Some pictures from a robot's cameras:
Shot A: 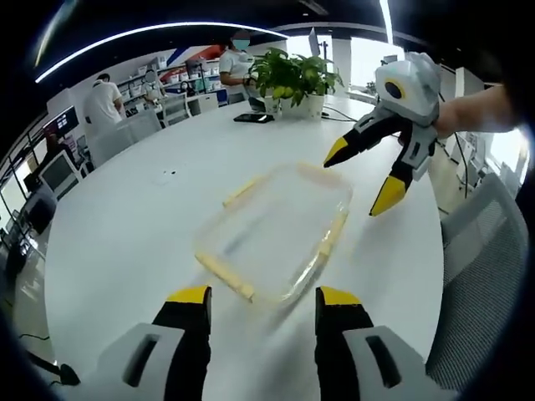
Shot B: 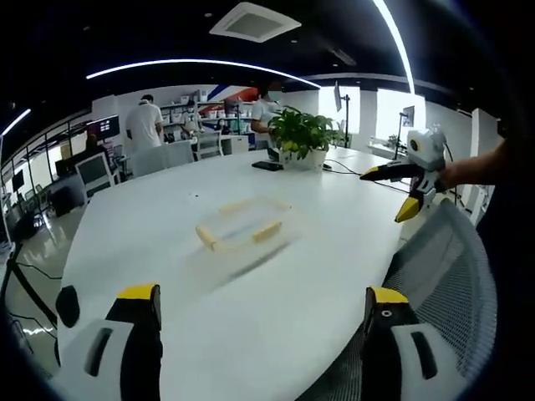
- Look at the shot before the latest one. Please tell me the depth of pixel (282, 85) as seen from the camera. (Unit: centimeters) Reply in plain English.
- 57 centimetres or so.
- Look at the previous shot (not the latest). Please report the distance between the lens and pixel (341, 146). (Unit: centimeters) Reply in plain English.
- Roughly 21 centimetres from the viewpoint.
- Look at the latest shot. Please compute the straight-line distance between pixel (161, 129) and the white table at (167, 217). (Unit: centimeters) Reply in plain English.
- Looks like 244 centimetres.
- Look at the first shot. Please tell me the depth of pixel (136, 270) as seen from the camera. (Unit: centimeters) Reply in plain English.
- The depth is 20 centimetres.
